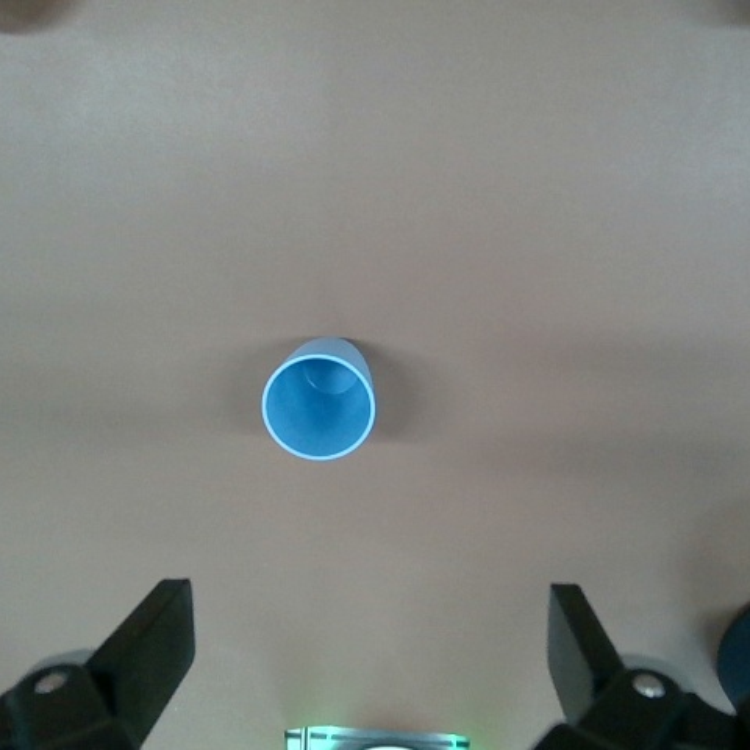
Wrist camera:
The mid-blue cup near (321,410) is on the left or the right of the end effector? Tell me briefly.
For alignment with the mid-blue cup near (321,410), the direction of travel is left.
80 centimetres forward along the gripper axis — would that still leave it short of the mid-blue cup near (321,410)?
nope
